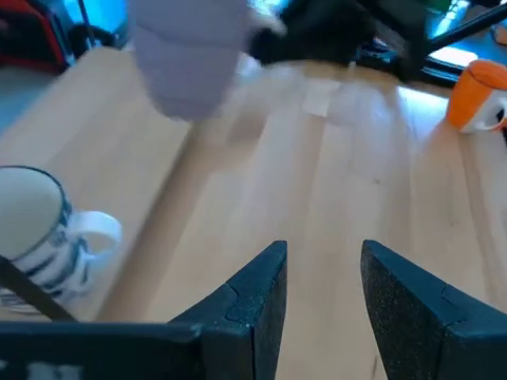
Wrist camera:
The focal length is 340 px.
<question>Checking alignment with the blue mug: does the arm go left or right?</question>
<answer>left</answer>
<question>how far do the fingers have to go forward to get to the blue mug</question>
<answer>10.8 cm</answer>
